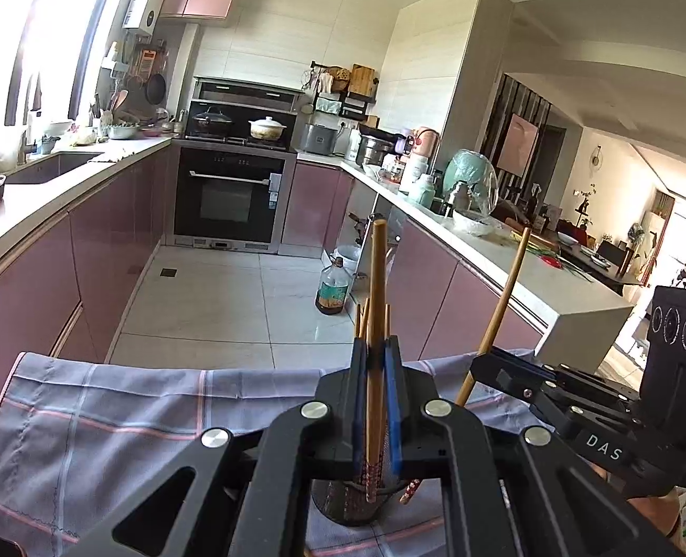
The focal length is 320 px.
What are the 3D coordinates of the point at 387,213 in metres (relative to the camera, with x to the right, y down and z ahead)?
(0.233, -0.348, 1.680)

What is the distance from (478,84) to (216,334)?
1975mm

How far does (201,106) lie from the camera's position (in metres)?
2.088

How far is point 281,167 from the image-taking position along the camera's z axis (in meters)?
2.118

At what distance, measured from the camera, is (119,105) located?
1.460m

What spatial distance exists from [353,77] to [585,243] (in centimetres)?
252.1

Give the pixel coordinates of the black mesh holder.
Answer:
[342, 504]

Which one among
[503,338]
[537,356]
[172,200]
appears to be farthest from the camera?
[172,200]

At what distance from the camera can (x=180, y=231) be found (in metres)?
2.130

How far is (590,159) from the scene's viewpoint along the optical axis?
11.239ft

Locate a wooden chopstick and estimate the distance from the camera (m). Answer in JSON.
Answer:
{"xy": [376, 292], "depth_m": 0.124}

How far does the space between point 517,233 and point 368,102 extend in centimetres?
187.8

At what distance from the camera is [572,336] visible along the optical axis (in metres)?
0.710

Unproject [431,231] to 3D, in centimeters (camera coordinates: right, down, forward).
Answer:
(33.4, -17.7, 118.6)

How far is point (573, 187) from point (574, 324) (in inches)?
165.28

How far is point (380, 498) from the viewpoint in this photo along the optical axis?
0.234 meters

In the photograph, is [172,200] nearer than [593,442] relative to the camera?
No

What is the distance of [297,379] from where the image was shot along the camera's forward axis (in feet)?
1.423

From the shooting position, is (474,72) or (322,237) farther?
(322,237)
